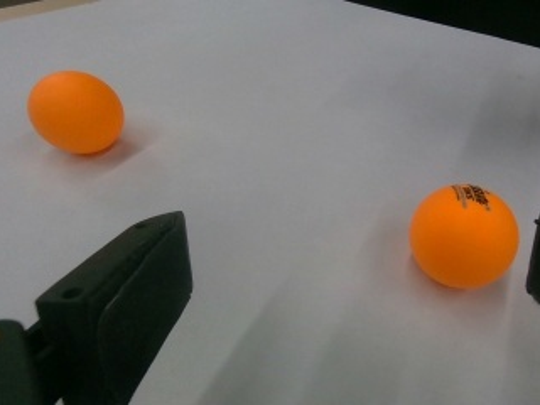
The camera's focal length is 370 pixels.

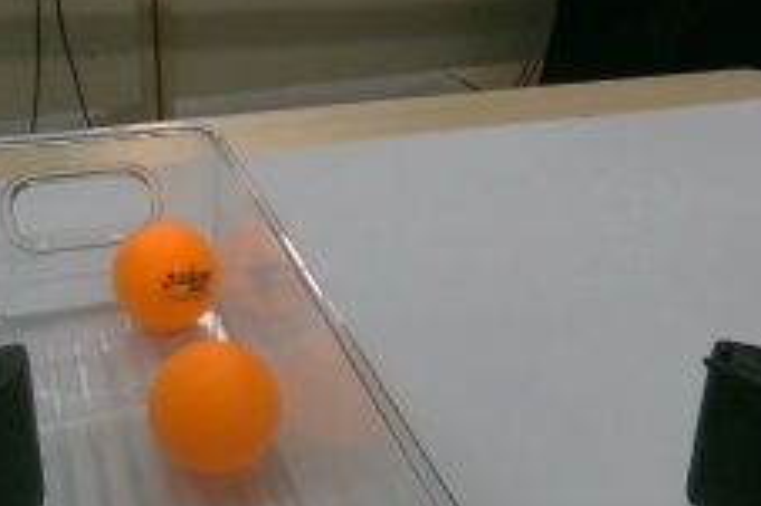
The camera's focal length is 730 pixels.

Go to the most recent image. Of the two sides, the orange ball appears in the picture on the left.
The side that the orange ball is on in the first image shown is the right.
